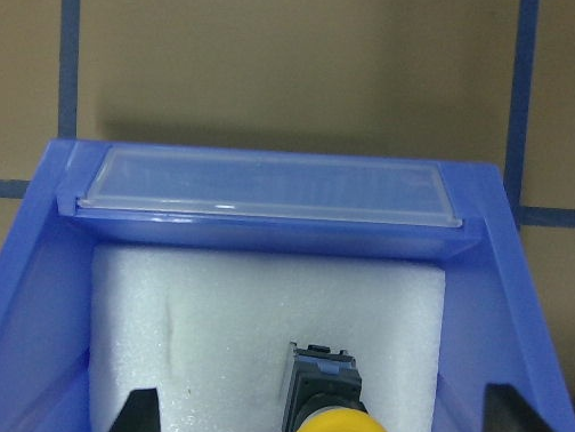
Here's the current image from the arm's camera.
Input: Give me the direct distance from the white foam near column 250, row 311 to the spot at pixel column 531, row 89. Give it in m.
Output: About 0.186 metres.
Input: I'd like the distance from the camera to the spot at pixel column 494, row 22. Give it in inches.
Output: Looks like 10.8 inches.
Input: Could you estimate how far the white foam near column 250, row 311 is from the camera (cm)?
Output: Estimated at 25.8 centimetres.
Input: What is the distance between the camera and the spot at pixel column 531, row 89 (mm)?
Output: Somewhere near 280 millimetres.
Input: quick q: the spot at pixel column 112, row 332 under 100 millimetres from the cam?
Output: no
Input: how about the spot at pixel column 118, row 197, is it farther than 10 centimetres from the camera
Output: yes
